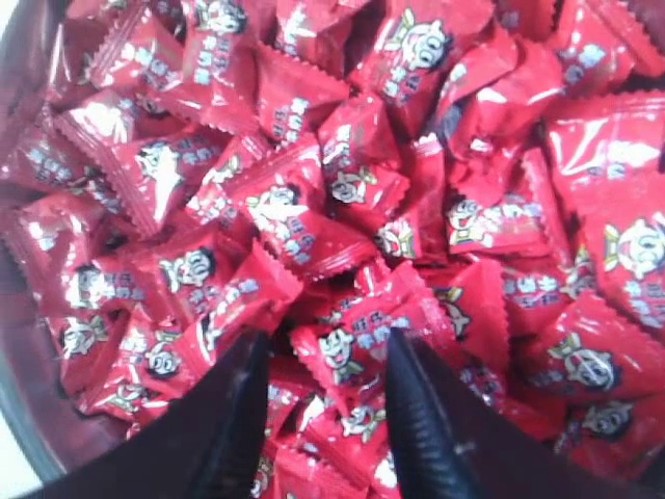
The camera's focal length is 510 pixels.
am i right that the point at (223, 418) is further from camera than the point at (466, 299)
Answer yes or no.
no
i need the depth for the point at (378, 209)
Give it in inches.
5.5
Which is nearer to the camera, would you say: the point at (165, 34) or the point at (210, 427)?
point at (210, 427)
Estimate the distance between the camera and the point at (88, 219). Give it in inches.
6.3
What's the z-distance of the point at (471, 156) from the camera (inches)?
5.2
